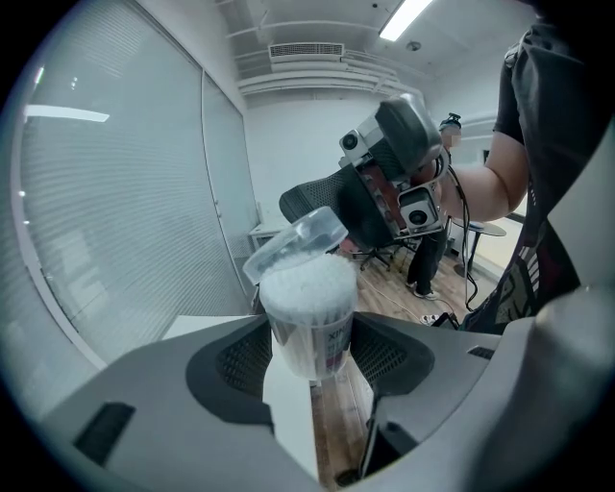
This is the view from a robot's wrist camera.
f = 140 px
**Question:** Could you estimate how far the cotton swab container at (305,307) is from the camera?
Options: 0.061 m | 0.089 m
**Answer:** 0.061 m

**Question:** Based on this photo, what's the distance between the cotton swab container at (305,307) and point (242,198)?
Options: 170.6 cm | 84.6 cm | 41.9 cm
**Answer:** 170.6 cm

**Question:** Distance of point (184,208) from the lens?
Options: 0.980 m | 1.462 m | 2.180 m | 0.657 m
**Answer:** 0.657 m

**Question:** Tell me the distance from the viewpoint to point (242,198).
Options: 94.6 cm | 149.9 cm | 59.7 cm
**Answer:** 149.9 cm

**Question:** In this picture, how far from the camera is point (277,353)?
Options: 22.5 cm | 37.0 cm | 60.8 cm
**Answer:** 37.0 cm

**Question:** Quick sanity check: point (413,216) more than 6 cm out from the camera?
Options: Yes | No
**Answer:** Yes

